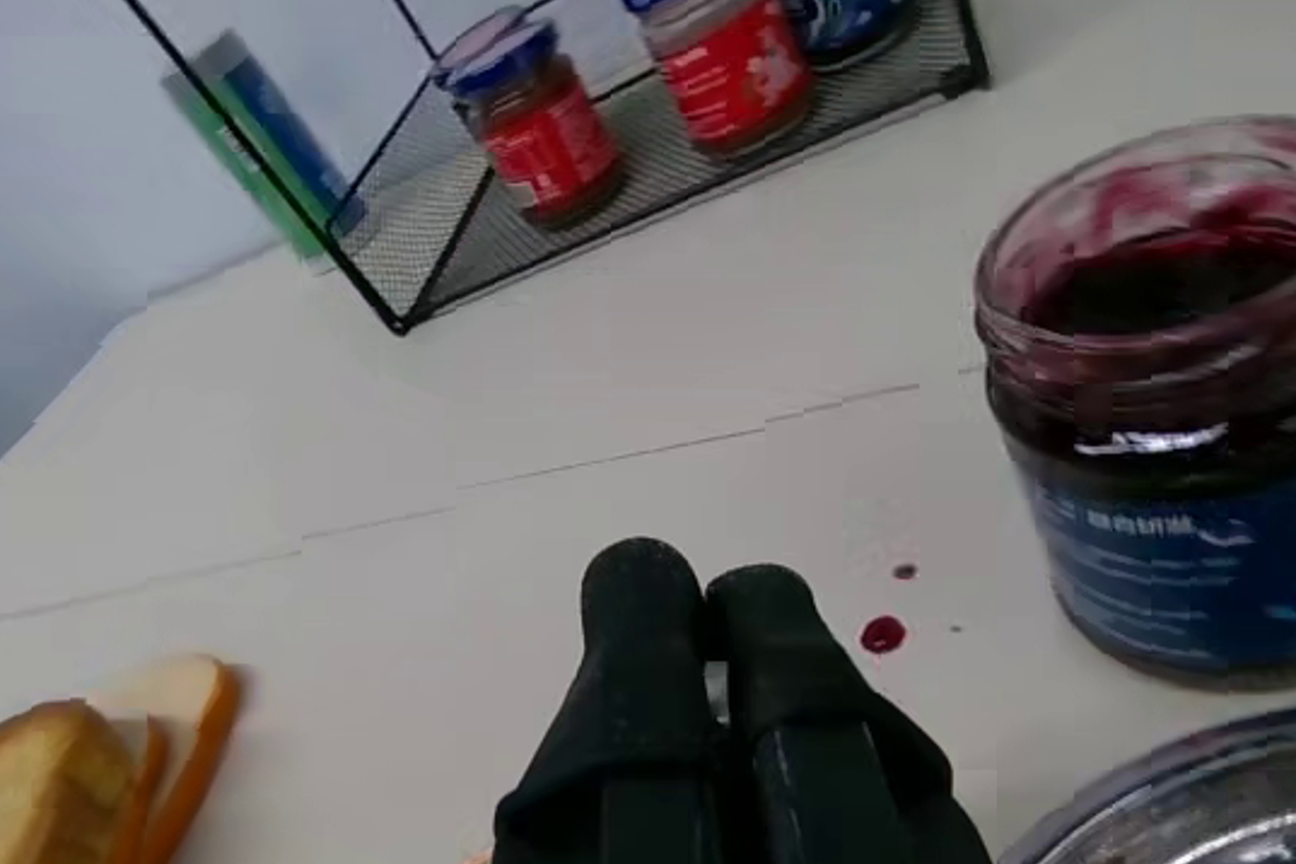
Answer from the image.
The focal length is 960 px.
The jam jar located at x=544, y=133, length end to end?
Answer: 9cm
Can you tell whether the jam jar located at x=544, y=133 is broader than 2.2cm? Yes or no?
Answer: yes
